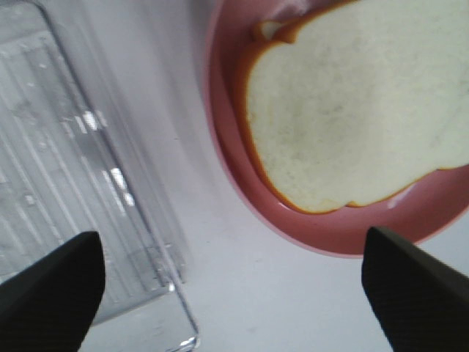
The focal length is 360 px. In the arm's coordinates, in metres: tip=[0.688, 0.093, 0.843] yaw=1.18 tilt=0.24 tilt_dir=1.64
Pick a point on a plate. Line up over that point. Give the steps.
Plate: at (432, 203)
Spot straight below the gripper: (191, 165)
Error right in the picture ~ 0.163 m
Error up in the picture ~ -0.028 m
Picture right, in the arm's axes = (cos(yaw), sin(yaw)) = (cos(1.18), sin(1.18)) = (0.381, 0.925)
Picture up, in the arm's axes = (-sin(yaw), cos(yaw)) = (-0.925, 0.381)
Move = error right * picture right + error up * picture up = 0.163 * (0.381, 0.925) + (-0.028) * (-0.925, 0.381) = (0.088, 0.140) m
Target = tip + move = (0.688, 0.093) + (0.088, 0.140) = (0.776, 0.233) m
Distance to move = sqrt(0.088**2 + 0.140**2) = 0.165 m
Lined up already (within 0.02 m)? 0.165 >= 0.02, so no
